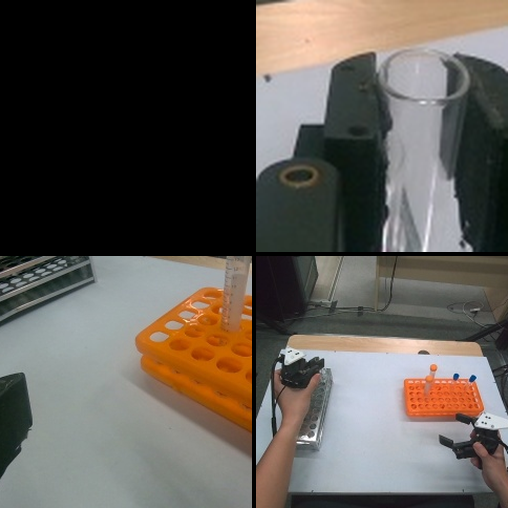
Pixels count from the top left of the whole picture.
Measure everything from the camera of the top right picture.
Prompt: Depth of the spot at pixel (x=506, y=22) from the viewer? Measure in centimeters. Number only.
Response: 41

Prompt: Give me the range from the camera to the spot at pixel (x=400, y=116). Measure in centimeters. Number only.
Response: 9

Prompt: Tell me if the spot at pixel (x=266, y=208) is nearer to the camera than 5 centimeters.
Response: No

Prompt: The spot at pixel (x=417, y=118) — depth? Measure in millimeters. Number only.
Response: 91

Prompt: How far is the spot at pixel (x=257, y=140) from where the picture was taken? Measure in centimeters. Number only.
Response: 27

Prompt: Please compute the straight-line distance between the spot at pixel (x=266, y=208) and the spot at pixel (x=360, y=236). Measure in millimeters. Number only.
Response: 23

